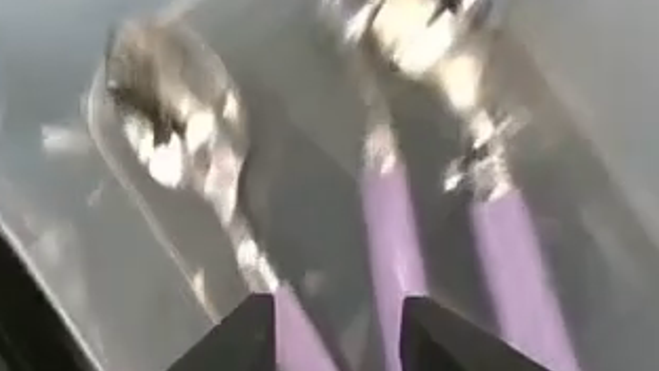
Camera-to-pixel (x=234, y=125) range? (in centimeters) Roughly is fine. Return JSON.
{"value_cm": 20}
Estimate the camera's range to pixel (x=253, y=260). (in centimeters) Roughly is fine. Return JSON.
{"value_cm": 20}
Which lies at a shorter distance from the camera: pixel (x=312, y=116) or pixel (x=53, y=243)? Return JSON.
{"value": "pixel (x=53, y=243)"}
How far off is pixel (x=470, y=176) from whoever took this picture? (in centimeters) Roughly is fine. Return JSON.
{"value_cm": 19}
